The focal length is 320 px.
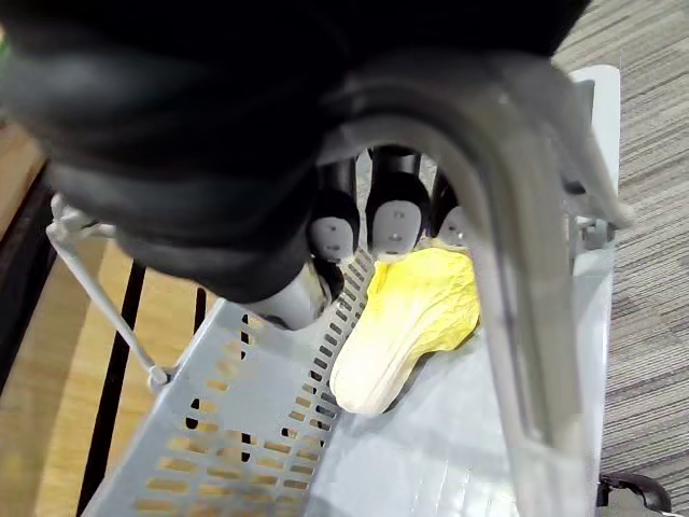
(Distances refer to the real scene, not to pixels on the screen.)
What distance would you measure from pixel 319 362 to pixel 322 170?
0.233 m

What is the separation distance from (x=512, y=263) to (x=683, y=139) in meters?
1.096

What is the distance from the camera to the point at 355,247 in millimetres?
101

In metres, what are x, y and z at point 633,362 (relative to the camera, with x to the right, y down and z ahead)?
(0.574, 0.175, 0.622)

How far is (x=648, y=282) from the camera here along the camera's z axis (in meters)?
0.665

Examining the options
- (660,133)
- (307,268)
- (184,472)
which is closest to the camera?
(307,268)

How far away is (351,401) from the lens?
10.94 inches

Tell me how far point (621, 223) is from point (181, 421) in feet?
0.810

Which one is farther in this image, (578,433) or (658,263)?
(658,263)

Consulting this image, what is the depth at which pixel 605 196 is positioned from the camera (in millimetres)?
93

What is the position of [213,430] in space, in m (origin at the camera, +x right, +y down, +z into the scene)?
(-0.084, 0.109, 0.224)

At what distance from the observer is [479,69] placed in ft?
0.150

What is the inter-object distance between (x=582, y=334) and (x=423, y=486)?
18.7cm

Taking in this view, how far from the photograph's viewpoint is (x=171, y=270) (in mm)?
70

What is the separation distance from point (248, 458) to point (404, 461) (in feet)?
0.404

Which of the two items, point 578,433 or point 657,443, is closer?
point 578,433

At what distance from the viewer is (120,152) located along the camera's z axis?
49mm

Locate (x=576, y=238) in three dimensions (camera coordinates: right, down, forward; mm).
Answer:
(104, -14, 141)

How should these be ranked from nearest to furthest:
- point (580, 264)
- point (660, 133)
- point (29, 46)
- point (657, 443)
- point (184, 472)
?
point (29, 46), point (580, 264), point (184, 472), point (657, 443), point (660, 133)

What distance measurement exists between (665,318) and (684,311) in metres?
0.032

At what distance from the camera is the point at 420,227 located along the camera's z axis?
0.328 feet

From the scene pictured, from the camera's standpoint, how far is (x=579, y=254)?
143 mm

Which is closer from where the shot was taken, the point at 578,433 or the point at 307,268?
the point at 578,433
